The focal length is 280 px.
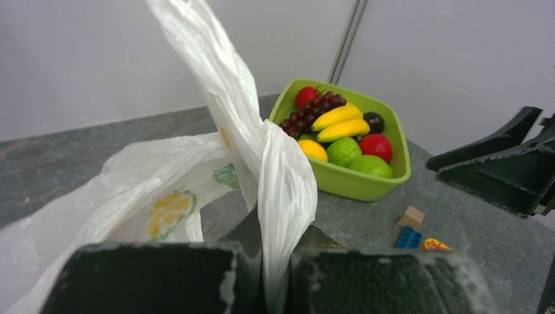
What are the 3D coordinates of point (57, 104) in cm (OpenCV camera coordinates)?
(-38.4, -9.2, 47.8)

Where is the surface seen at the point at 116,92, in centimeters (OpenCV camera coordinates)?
(-31.3, -12.4, 53.2)

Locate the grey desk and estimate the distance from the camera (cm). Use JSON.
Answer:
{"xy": [366, 223], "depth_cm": 49.3}

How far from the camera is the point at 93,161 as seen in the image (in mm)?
464

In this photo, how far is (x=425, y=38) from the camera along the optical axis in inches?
28.35

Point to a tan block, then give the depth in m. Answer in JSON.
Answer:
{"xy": [412, 216], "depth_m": 0.489}

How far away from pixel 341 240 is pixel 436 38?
1.885 ft

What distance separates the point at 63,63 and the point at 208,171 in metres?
0.46

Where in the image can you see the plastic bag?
(163,190)

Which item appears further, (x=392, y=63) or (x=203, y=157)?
(x=392, y=63)

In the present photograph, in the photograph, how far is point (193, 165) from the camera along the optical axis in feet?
0.51

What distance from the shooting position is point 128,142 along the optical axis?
1.703 feet

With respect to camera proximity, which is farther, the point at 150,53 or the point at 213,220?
the point at 150,53

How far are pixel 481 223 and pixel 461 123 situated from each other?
0.27 m

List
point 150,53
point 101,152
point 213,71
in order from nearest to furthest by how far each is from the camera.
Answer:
point 213,71
point 101,152
point 150,53

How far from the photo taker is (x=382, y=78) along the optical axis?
0.83m

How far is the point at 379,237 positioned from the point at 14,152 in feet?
1.98

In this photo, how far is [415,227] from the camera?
0.49 m

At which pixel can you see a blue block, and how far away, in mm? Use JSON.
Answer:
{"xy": [408, 238], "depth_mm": 473}

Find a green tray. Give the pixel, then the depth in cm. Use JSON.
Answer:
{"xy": [347, 184], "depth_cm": 49.2}

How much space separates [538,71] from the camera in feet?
1.90

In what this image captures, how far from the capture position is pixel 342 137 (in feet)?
1.91
